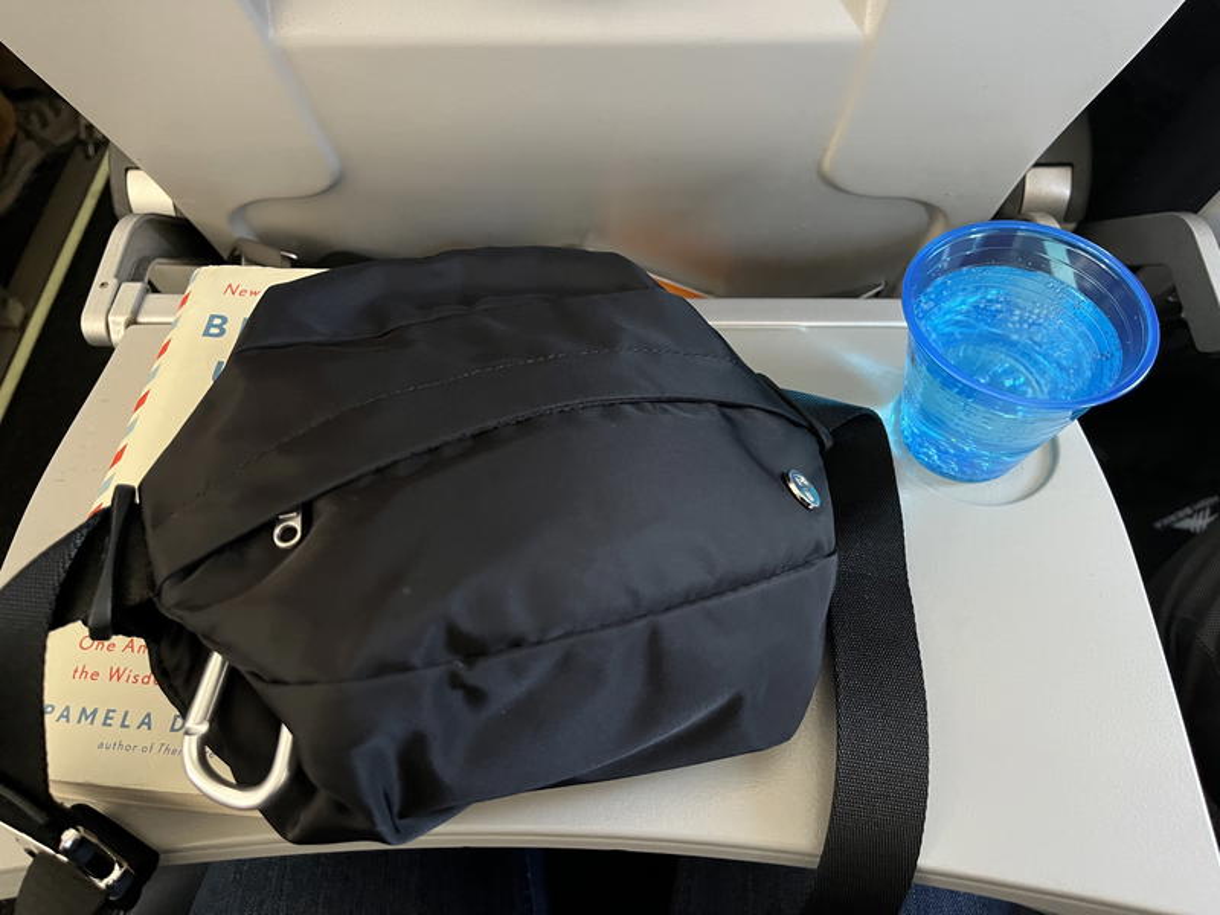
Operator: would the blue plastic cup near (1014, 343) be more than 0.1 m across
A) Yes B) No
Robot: B
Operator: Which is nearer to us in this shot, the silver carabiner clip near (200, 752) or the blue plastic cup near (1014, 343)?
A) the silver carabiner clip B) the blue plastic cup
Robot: A
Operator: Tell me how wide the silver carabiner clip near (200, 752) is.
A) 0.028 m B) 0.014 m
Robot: A
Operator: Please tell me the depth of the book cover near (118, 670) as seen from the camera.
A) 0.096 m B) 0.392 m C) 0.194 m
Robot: B
